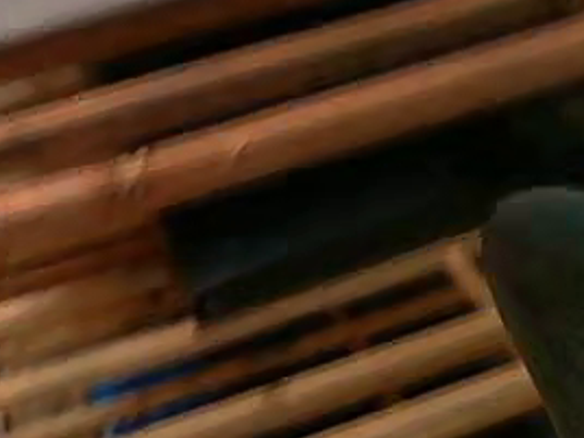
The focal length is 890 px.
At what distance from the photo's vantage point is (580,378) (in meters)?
0.09

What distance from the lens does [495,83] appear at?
0.24 meters

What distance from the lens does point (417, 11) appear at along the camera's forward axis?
257mm

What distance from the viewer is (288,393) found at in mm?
335

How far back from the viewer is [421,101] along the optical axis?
0.769 feet

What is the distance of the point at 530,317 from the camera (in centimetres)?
10.0

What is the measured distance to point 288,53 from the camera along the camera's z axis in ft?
0.81

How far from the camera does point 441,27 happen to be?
0.26 metres

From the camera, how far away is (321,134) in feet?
0.74
